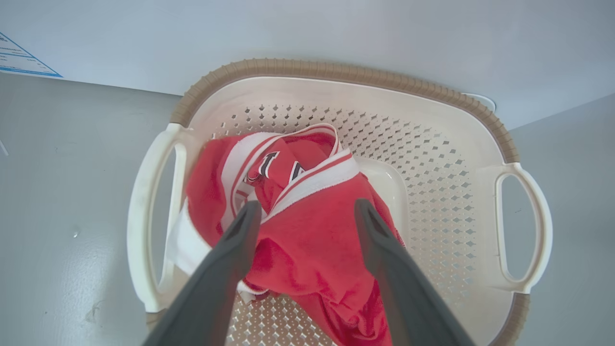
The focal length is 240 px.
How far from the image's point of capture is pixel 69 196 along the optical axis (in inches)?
10.37

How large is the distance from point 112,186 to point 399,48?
348 millimetres

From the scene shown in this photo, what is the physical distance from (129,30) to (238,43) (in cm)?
9.1

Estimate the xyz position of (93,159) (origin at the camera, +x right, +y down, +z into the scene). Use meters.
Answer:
(-0.261, -0.033, 0.274)

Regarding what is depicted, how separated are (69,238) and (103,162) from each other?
9.5 cm

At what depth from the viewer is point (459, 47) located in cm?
20.0

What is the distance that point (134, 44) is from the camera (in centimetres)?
20.8

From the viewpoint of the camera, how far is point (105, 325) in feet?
0.848

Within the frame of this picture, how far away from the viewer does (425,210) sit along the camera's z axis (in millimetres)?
250

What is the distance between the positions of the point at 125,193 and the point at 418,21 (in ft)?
1.152

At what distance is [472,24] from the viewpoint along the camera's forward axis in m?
0.173

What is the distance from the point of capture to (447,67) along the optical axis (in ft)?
0.750

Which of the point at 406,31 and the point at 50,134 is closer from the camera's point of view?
the point at 406,31

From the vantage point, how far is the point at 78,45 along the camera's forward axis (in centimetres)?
20.7

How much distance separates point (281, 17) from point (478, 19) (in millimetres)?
149

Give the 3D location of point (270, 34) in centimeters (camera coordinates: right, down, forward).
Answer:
(-3.2, -12.8, 19.4)

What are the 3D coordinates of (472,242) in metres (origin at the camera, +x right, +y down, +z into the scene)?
(0.147, 0.051, 0.208)

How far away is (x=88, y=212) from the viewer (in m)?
0.267

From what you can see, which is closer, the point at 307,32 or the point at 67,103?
the point at 307,32

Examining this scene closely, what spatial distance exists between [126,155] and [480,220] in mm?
388
